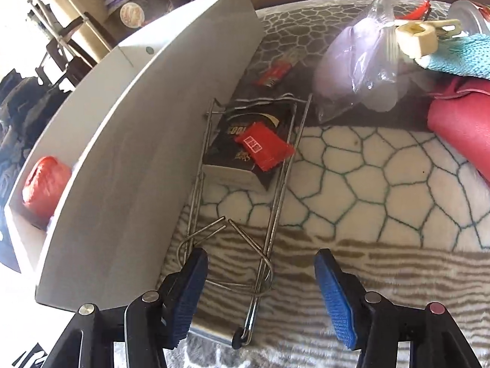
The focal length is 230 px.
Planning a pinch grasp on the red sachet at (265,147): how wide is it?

0.9 inches

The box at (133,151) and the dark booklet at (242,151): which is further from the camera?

The dark booklet is the more distant one.

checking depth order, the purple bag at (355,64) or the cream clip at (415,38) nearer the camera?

Pretty sure it's the cream clip.

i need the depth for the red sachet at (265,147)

I'd say 5.9 inches.

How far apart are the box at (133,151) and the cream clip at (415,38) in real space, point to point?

Somewhere around 7.1 inches.

